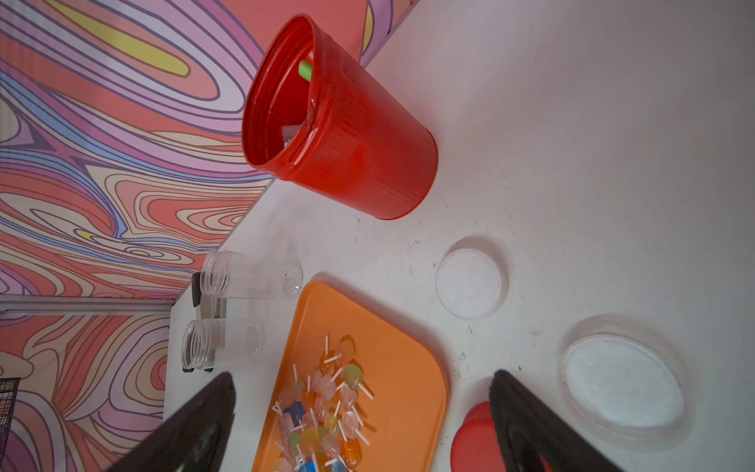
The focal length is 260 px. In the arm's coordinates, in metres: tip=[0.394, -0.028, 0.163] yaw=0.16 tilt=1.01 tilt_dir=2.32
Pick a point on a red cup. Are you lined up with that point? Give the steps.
Red cup: pixel (360, 153)
Going straight down, the gripper lands at: (496, 357)
Error right in the image ≈ -0.051 m
Error up in the image ≈ 0.139 m
Image right, in the arm's axes = (cos(yaw), sin(yaw)) = (cos(0.16), sin(0.16)) = (0.987, 0.159)
Image up, in the arm's axes = (-sin(yaw), cos(yaw)) = (-0.159, 0.987)
Move = error right · image right + error up · image up = -0.051 · (0.987, 0.159) + 0.139 · (-0.159, 0.987) = (-0.072, 0.129) m
Goal = tip + move = (0.394, -0.028) + (-0.072, 0.129) = (0.322, 0.101) m
Distance to move = √((-0.072)² + 0.129²) = 0.148 m
Lined up (within 0.02 m)? 0.148 ≥ 0.02, so no
